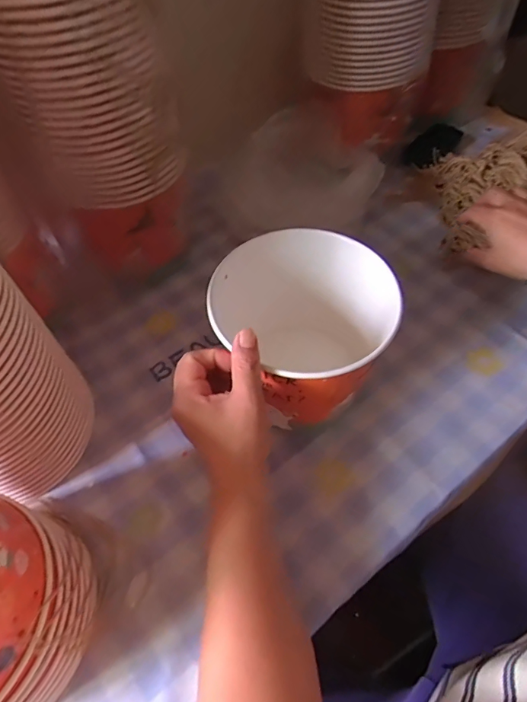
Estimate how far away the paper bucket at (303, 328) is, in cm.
43.5
